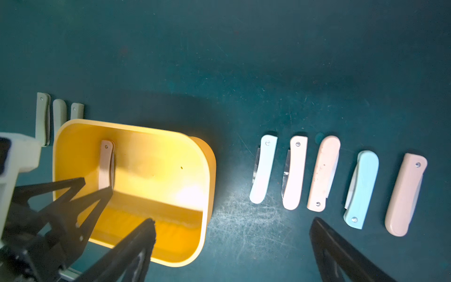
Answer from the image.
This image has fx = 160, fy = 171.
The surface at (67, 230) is 12 centimeters above the tabletop.
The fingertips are 15 centimeters off the tabletop.
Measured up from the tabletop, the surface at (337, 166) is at 0 centimeters.
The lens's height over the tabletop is 24 centimeters.
